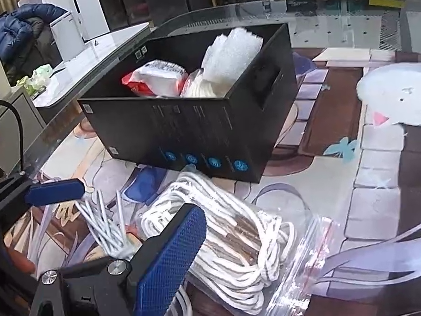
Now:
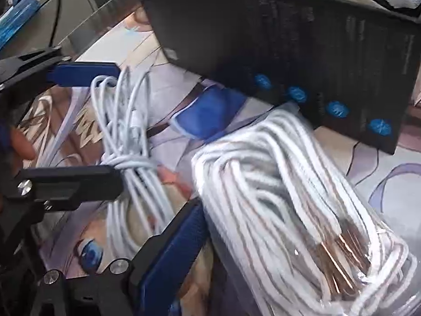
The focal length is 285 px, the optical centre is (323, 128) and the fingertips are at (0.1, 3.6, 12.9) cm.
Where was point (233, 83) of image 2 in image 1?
[157, 163]
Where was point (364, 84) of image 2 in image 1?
[218, 141]
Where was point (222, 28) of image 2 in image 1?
[139, 127]
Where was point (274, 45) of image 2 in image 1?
[168, 130]
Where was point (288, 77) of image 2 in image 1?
[182, 148]
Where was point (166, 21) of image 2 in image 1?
[106, 128]
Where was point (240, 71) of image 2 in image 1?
[158, 153]
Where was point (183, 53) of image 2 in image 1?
[121, 149]
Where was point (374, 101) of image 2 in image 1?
[228, 150]
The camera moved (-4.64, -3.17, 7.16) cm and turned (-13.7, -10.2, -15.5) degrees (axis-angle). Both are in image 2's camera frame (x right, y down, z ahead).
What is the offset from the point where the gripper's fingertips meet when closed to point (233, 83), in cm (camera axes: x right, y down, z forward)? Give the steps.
Match in image 1: (157, 163)
Lens distortion: large, but it has little effect on this depth
Corrected for the turn = (157, 163) rotated by (13.7, 10.2, 15.5) degrees = (223, 59)
Shift in y = 59 - 83 = -24 px
Pixels from centre = 59 - 128 = -69 px
Depth = (focal length · move down - pixels from centre · move ahead) / shift = (285 · (-3.17) - (-69) · 7.16) / (-24) = (-903.45 - (-494.04)) / (-24) = -409.41 / (-24) = 17.1 cm
Right of the camera ≈ -5.6 cm
Down from the camera ≈ -2.8 cm
From the fingertips = (right, down, depth) - fingertips = (-5.6, -2.8, 17.1) - (0.1, 3.6, 12.9) = (-5.7, -6.4, 4.2) cm
Between the fingers? no
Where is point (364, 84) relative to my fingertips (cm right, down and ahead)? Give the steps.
Match in image 1: (218, 141)
Lens distortion: too large to triangulate
Depth ≈ 11.0 cm
Right of the camera = (x - centre x) · depth / focal length = (364 - 323) · 11.0 / 285 = 1.6 cm
Down from the camera = (y - centre y) · depth / focal length = (84 - 128) · 11.0 / 285 = -1.7 cm
From the fingertips = (right, down, depth) - fingertips = (1.6, -1.7, 11.0) - (0.1, 3.6, 12.9) = (1.5, -5.3, -1.9) cm
Between the fingers? no
